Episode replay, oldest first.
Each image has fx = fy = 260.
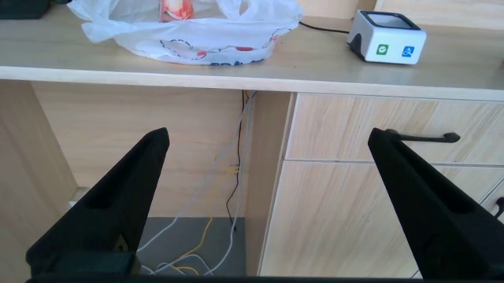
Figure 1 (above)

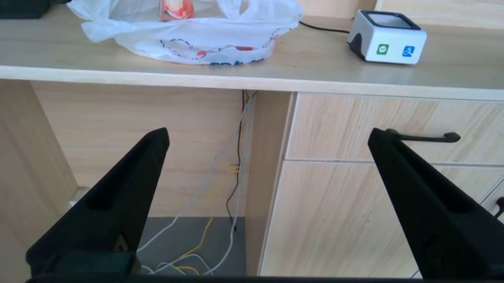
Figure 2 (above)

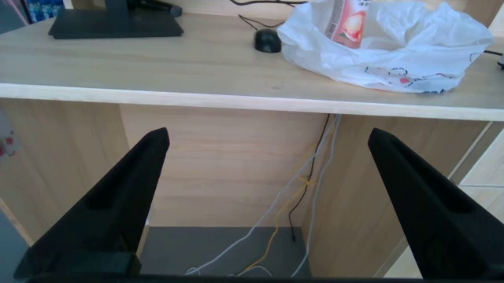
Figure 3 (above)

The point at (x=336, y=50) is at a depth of 12.4 inches.
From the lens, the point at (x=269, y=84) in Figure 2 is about 14.2 inches away.
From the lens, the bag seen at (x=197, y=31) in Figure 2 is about 14.3 inches away.
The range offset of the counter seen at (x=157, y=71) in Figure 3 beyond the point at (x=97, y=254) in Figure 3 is 11.6 inches.
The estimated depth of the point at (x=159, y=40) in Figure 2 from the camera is 14.1 inches.
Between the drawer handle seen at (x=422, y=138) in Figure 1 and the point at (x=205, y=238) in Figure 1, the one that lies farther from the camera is the point at (x=205, y=238) in Figure 1.
